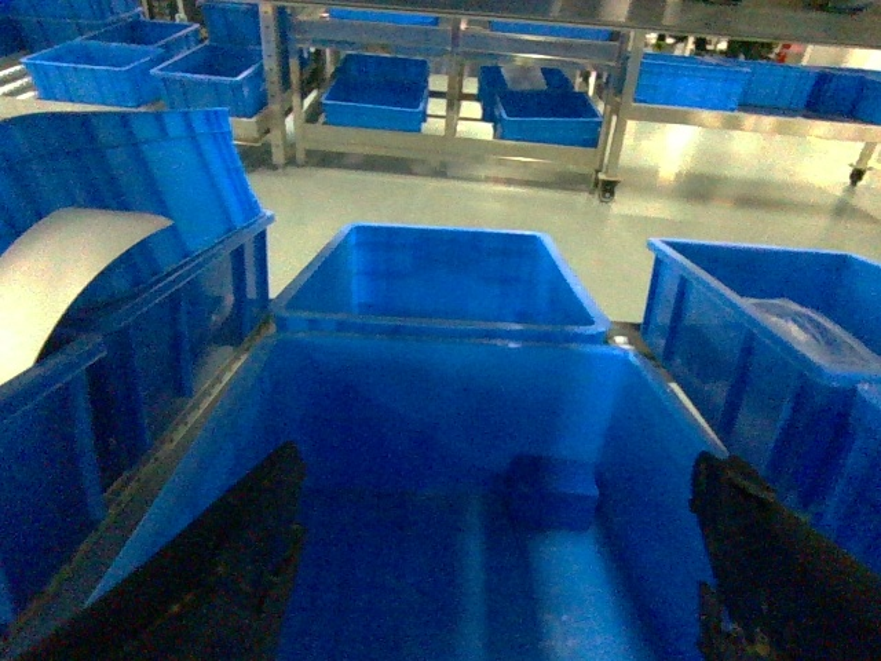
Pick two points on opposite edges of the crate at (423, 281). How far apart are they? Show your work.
Actual size ≈ 31.9 cm
Edge pixels: (297, 276), (582, 289)
Size in the image = √((582 - 297)² + (289 - 276)²) = 285 px
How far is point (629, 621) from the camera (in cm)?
41.4
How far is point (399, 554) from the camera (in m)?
0.465
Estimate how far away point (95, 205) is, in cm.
49.9
